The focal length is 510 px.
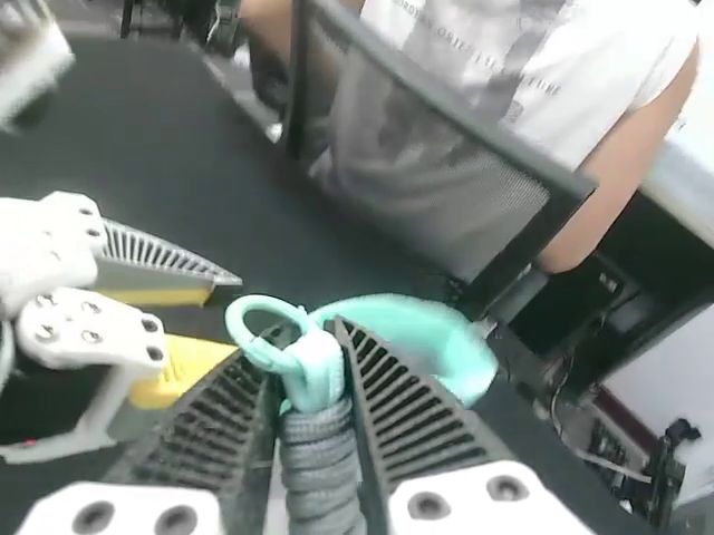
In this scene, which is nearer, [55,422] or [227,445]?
[227,445]

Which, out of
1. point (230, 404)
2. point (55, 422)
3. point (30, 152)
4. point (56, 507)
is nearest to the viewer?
point (56, 507)

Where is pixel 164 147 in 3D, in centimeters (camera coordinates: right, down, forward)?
(-20.8, -12.6, 56.8)

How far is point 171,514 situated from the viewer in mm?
71

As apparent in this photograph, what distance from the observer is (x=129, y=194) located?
0.492 meters

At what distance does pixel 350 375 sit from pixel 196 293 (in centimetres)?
11.0

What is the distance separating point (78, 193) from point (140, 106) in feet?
0.607

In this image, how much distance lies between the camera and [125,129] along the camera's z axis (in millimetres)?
561

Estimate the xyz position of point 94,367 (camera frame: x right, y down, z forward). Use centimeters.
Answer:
(-6.5, 2.7, 12.8)

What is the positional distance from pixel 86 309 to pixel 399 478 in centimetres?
9.8

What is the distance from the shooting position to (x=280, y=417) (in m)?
0.112

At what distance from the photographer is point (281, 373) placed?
0.370 feet

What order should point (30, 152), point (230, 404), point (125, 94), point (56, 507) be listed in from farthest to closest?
point (125, 94), point (30, 152), point (230, 404), point (56, 507)

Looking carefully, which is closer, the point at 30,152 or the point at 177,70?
the point at 30,152

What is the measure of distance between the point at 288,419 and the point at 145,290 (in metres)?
0.103

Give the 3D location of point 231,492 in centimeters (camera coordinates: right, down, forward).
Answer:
(-1.9, 3.7, 8.0)

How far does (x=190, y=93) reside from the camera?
0.675 metres

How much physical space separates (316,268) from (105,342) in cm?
40.3

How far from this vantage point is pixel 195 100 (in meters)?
0.667

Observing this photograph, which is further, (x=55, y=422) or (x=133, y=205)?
(x=133, y=205)

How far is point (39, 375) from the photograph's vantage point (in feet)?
0.393

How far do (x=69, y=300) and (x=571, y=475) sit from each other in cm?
48.5

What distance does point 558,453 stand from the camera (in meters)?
0.491
